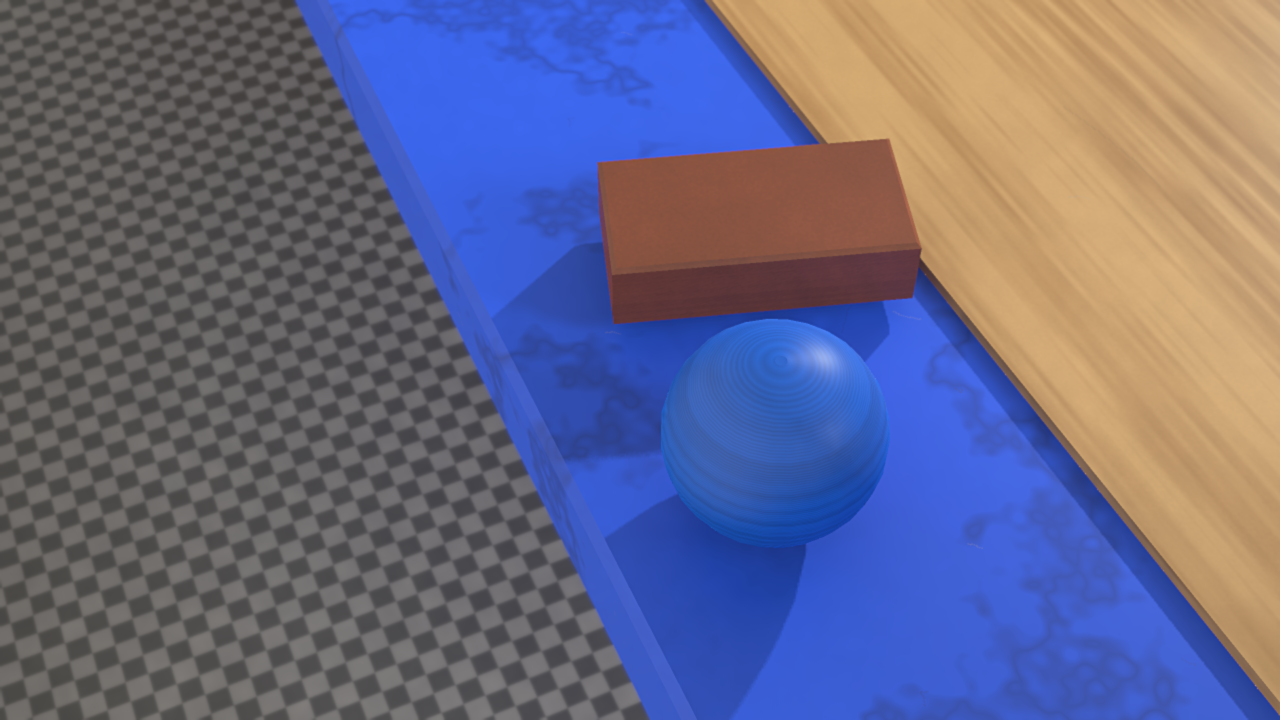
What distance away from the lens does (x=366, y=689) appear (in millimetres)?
1094

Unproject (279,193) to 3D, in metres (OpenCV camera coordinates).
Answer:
(-0.304, -0.141, 1.386)

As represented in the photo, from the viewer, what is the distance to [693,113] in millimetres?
367

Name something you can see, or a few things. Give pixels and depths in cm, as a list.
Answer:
- block (756,231): 31.8 cm

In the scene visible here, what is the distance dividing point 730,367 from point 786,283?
5.2 centimetres

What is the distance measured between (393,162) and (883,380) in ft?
0.405

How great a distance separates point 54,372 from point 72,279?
0.096 meters

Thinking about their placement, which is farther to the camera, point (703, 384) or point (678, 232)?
point (678, 232)

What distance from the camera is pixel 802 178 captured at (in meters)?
0.327

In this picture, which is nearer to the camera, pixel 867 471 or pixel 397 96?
pixel 867 471

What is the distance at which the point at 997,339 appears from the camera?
0.322m

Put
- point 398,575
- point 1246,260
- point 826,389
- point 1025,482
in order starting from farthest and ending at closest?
point 398,575 → point 1246,260 → point 1025,482 → point 826,389

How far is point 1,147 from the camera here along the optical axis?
1423 millimetres

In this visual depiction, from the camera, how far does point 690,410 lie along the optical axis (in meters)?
0.274

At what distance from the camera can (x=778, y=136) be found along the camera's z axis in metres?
0.362

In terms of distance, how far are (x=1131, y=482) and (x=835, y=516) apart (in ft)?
0.205

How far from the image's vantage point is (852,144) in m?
0.333

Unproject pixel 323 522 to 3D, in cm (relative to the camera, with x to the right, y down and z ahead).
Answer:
(-22.7, 11.7, 117.7)
